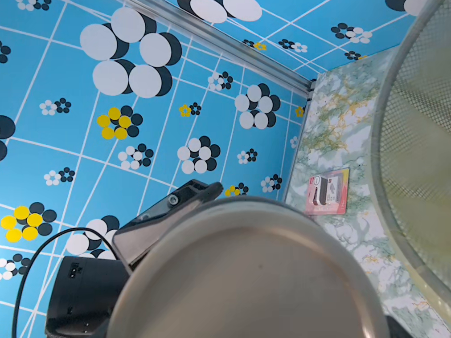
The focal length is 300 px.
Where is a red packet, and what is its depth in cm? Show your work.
Position in the image: (327, 186)
Endpoints: (326, 172), (326, 214)
Apparent size = 214 - 172 = 42 px
Real size ≈ 9.1 cm
Depth = focal length · real size / apparent size = 300 · 9.1 / 42 = 65.0 cm
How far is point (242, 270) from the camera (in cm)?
8.2
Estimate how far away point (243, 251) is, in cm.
8.2
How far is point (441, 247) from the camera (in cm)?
19.9
